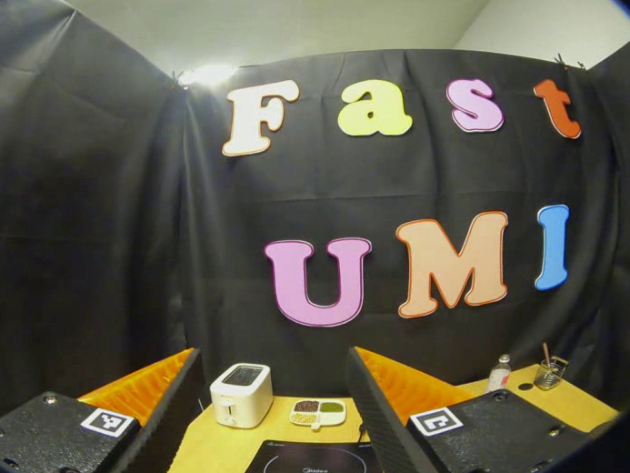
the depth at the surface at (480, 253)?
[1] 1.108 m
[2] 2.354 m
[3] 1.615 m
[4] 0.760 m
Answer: [4]
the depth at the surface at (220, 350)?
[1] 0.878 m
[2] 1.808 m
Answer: [1]
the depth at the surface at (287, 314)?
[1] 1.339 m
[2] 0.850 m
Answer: [2]
